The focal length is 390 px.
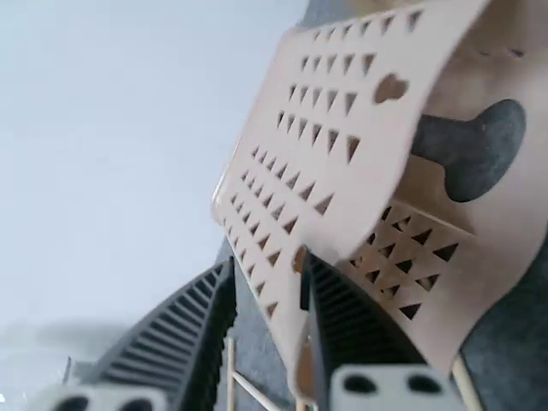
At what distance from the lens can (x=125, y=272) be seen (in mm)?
565

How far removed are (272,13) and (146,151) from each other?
0.766ft

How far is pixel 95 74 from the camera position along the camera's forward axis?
1.512 ft

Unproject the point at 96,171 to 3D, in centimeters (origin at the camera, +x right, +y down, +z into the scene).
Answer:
(-21.6, -3.7, 50.2)

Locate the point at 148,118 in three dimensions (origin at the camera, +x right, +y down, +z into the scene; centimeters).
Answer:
(-14.6, -10.3, 49.0)

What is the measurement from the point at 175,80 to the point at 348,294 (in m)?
0.43

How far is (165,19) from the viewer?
1.488 feet

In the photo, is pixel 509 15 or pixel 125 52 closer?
pixel 509 15

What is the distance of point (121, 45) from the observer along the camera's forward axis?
455mm

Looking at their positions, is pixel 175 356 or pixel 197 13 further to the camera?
pixel 197 13

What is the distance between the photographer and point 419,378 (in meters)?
0.07

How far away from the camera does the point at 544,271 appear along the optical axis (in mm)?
124

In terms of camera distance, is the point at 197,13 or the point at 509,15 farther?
the point at 197,13

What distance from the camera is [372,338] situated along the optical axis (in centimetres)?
8.8

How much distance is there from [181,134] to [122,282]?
0.24 m

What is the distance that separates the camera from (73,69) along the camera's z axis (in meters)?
0.45

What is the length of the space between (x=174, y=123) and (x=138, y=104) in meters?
0.05
